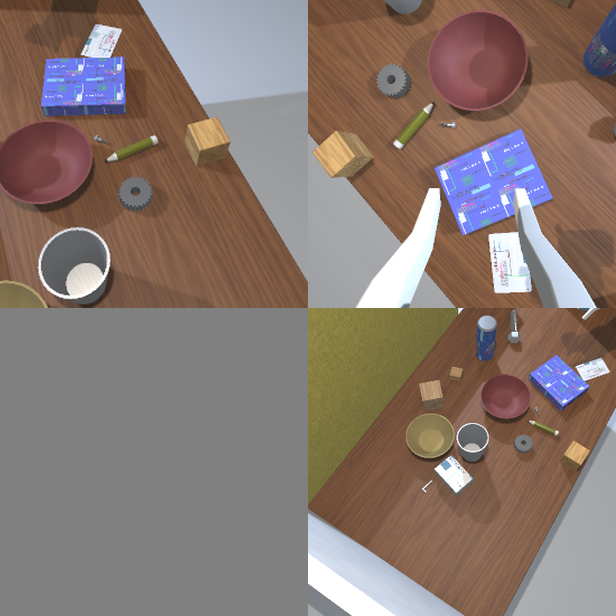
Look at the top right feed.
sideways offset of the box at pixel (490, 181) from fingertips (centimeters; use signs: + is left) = -2
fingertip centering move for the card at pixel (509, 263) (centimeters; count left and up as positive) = (-5, -25)
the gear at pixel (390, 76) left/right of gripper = left
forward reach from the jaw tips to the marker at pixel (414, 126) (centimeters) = 27
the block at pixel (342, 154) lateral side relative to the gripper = left
